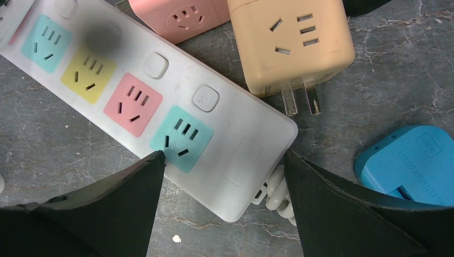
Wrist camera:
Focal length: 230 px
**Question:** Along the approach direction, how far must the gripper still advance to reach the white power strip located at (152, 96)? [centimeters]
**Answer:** ~3.1 centimeters

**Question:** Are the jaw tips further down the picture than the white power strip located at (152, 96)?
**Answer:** yes

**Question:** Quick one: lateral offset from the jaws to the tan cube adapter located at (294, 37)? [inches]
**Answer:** right: 1.4 inches

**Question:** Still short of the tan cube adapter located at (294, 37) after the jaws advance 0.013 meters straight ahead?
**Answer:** yes

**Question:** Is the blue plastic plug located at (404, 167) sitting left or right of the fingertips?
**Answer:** right

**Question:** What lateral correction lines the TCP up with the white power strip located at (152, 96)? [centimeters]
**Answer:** left: 4.7 centimeters

